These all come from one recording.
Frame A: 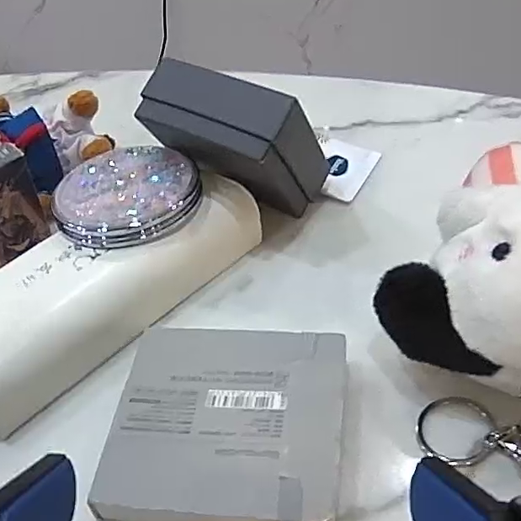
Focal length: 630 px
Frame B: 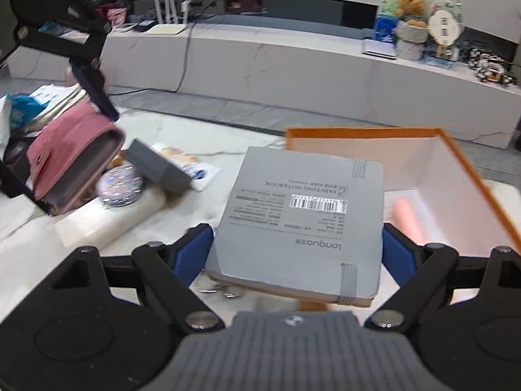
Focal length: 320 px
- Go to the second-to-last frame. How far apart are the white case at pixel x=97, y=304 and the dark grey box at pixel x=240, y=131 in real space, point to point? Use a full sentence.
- A straight line from the white case at pixel x=97, y=304 to the dark grey box at pixel x=240, y=131 would be 9 cm long.
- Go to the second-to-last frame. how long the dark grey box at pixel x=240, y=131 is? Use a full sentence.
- The longest measurement of the dark grey box at pixel x=240, y=131 is around 10 cm.
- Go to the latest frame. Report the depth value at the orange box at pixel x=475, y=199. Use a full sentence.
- The range from the camera to the orange box at pixel x=475, y=199 is 32 cm.
